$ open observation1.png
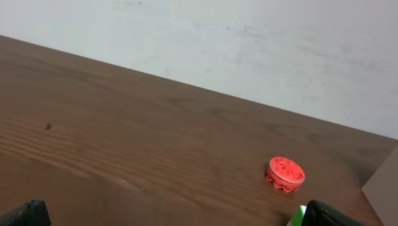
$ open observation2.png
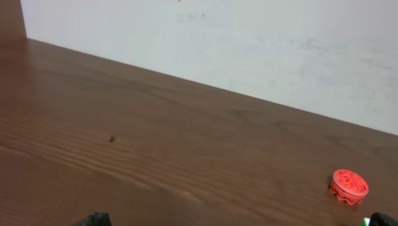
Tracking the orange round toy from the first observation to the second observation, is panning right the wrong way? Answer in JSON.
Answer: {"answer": "no"}
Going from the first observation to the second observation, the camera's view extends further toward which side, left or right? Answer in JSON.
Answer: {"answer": "left"}
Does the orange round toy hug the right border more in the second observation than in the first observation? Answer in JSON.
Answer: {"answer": "yes"}
